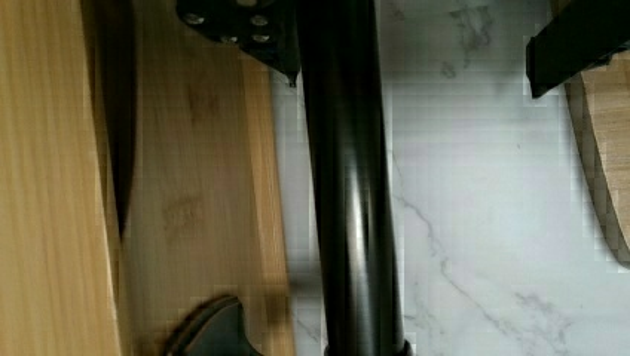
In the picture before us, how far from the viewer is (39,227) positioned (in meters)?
0.092

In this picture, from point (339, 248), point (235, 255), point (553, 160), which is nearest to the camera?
point (339, 248)

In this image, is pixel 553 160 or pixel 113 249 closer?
pixel 113 249

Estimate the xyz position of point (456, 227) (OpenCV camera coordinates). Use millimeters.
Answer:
(59, 24, 201)

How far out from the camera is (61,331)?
0.093m

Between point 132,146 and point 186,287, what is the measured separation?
0.144ft

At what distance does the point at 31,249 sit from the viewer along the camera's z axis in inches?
3.64

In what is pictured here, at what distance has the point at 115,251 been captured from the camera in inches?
3.64

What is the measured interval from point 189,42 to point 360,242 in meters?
0.080

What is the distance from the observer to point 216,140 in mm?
155

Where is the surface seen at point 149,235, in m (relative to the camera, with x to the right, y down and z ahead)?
(-0.041, 0.015, 0.109)

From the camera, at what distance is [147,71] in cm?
11.6

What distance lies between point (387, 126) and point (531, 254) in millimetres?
82

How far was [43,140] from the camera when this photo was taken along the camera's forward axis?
0.091 metres

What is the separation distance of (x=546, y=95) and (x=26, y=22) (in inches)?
7.15

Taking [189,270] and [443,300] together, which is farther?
[443,300]

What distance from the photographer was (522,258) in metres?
0.197

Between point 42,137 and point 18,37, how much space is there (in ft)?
0.066

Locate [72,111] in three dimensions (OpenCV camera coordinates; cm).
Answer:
(-4.8, -1.2, 8.9)

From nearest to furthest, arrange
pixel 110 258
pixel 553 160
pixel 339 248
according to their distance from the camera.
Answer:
pixel 110 258 → pixel 339 248 → pixel 553 160

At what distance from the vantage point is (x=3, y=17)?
0.298 ft

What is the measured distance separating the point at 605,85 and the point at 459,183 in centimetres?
6.5

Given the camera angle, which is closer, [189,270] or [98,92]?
[98,92]
